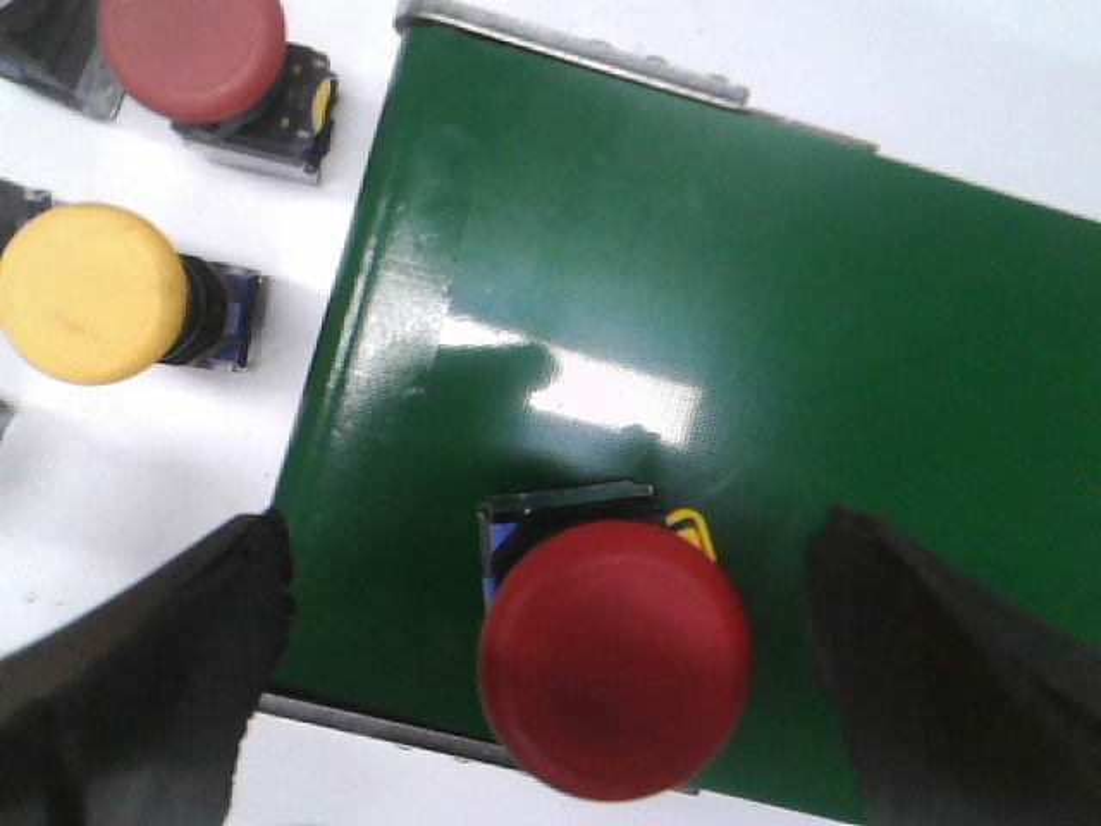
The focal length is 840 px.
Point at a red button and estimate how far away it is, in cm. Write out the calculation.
Pixel: (613, 654)
Edges: (479, 660), (750, 660)
Span in the image = 750 - 479 = 271 px
True span ~ 4.1 cm
Distance from the camera = focal length * true span / span in the image = 840 * 4.1 / 271 = 12.7 cm
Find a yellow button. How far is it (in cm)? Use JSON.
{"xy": [97, 293], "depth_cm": 17.7}
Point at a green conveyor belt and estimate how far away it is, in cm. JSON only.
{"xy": [723, 327], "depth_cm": 19.2}
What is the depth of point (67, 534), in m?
0.249
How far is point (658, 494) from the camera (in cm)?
19.1
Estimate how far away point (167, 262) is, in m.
0.179
